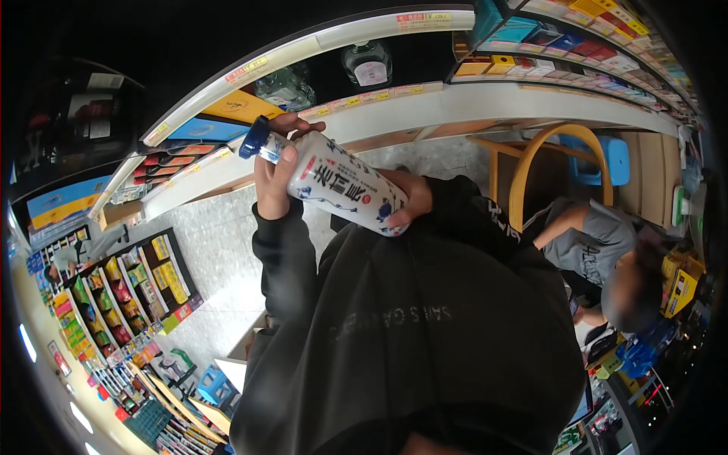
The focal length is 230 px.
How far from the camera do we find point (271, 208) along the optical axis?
247 mm

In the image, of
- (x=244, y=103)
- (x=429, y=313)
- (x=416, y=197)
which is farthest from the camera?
(x=244, y=103)

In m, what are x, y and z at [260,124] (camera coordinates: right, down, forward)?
(-0.111, -0.110, 0.209)

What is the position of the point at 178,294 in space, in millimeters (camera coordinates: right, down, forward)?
(-1687, 584, 1537)

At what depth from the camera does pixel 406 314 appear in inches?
8.69

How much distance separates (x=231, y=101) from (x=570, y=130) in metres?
0.94

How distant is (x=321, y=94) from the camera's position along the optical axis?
467 millimetres

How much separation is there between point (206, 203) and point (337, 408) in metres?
1.87

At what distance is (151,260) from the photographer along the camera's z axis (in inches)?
54.82

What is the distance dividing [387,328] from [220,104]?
452 millimetres

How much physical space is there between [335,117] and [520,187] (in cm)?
58.6

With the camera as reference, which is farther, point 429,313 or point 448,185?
point 448,185

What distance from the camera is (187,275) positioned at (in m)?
1.69

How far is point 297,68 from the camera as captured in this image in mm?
394

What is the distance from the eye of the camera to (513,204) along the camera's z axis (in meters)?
0.63

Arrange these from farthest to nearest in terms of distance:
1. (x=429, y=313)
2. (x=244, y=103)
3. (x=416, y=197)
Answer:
(x=244, y=103) → (x=416, y=197) → (x=429, y=313)

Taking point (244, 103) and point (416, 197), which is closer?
point (416, 197)

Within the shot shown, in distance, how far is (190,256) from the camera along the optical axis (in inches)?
66.45

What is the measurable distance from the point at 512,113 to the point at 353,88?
1.370 feet

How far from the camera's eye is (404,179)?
1.074 feet

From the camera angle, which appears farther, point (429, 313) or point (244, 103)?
point (244, 103)

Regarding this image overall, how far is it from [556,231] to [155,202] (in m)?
1.58

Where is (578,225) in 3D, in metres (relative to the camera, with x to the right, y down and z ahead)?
(0.746, -0.012, 0.562)
